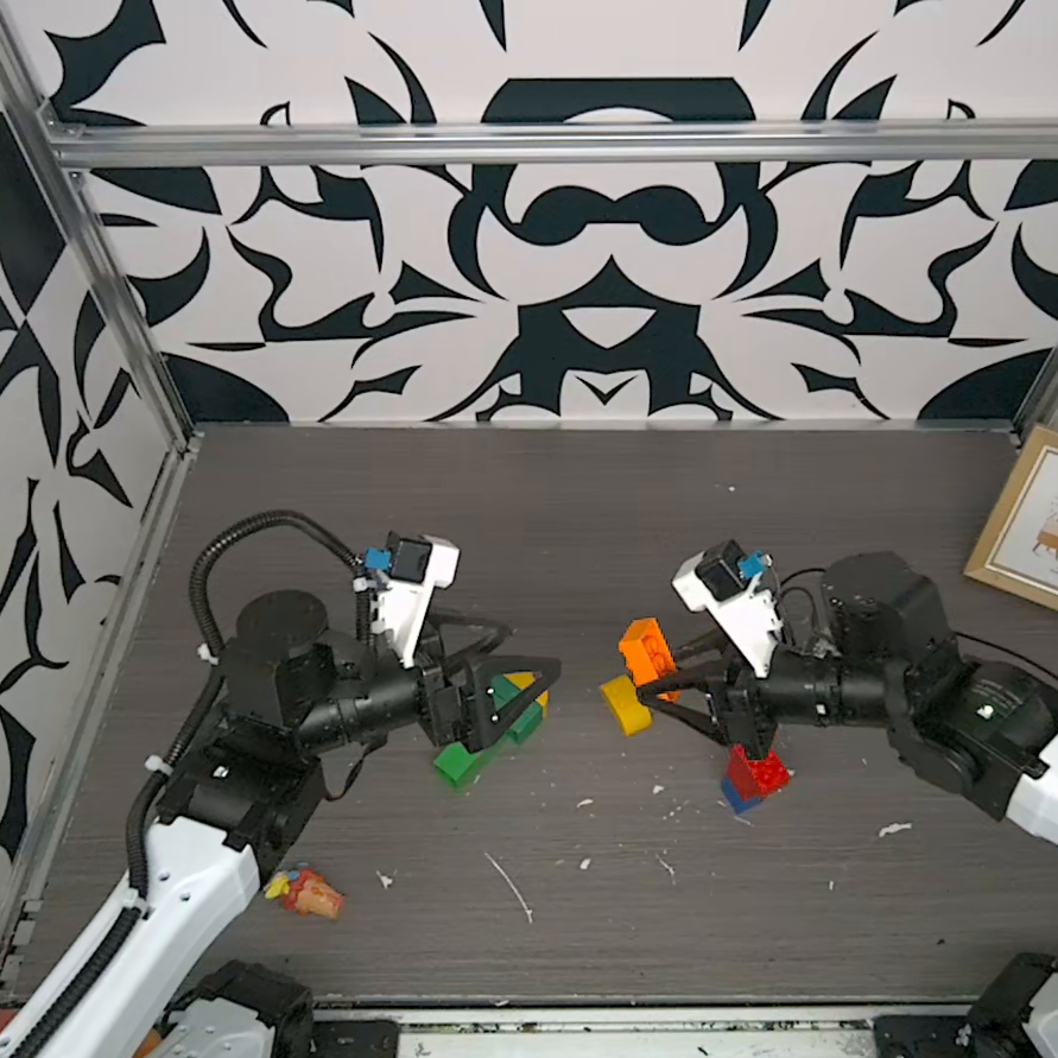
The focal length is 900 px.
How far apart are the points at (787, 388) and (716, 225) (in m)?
0.281
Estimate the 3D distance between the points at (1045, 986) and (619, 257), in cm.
82.8
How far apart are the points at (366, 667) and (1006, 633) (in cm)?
78.8
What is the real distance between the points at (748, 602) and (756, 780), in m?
0.280
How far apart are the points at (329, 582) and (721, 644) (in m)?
0.289
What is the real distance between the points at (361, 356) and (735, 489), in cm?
51.9
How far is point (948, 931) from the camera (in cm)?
83.3
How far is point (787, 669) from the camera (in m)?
0.628
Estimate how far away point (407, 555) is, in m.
0.630
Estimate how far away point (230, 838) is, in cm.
53.1
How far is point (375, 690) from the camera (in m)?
0.629
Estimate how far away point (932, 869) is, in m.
0.864
